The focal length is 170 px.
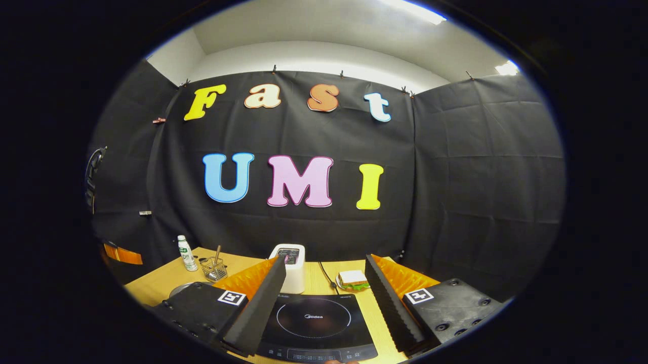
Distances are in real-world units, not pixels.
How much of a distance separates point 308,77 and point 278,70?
0.25 m

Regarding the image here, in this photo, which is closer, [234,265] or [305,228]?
[234,265]

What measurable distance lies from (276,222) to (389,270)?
0.85m

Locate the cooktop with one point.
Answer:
(317, 321)

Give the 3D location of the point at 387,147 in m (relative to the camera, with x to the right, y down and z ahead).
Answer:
(0.418, -0.294, 1.024)

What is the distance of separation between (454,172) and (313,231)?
95.7cm

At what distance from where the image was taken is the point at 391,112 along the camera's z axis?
1.06 meters

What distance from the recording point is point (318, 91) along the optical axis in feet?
3.15

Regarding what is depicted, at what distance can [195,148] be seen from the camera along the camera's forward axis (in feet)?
2.46

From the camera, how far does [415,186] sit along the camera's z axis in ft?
3.37

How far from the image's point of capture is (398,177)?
1.02 m

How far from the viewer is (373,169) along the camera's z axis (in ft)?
3.26

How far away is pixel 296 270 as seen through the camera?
0.47 metres

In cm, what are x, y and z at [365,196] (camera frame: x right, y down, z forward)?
(24.7, 7.9, 97.6)

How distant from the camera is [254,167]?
33.61 inches

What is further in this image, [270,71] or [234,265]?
[270,71]

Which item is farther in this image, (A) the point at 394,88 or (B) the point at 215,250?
(A) the point at 394,88

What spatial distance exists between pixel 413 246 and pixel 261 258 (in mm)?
1009
